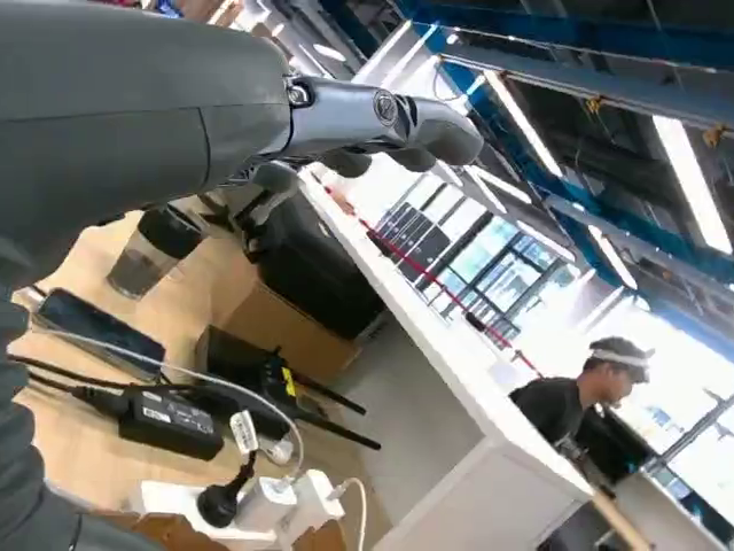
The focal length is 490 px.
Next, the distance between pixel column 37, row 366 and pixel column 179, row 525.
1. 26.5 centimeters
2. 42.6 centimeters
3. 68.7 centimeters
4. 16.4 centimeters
1. 26.5 centimeters
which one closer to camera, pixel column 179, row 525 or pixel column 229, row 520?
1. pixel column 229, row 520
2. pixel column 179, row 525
2. pixel column 179, row 525
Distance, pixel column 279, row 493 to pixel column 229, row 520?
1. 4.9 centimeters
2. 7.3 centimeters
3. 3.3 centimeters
1. 4.9 centimeters
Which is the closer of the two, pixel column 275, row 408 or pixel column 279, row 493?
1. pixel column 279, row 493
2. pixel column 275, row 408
1. pixel column 279, row 493
